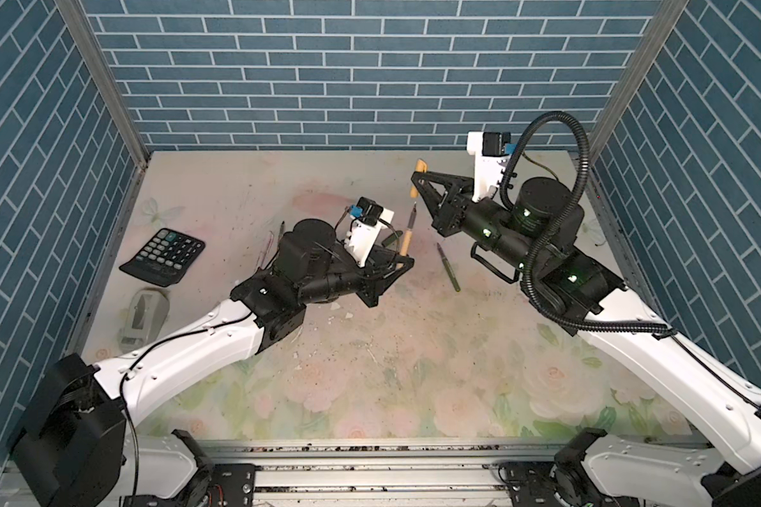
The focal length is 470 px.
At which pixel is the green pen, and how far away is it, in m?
(454, 281), 0.994 m
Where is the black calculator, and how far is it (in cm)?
(162, 261), 100.6 cm
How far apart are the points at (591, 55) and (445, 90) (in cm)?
32.7
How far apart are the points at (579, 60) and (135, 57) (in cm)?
99.7
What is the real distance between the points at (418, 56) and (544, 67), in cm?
29.1
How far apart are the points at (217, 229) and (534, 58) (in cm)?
81.7
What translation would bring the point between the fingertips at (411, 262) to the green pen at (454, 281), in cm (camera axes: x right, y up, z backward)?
12.6, -7.6, -25.6
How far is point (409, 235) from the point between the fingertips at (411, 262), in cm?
5.0
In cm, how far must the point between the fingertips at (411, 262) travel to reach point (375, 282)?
10.3
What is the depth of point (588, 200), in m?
1.166
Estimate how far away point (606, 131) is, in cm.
120.6
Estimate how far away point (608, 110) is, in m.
1.160
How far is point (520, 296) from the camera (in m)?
0.980
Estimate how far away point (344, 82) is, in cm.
109.6
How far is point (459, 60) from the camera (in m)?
1.052
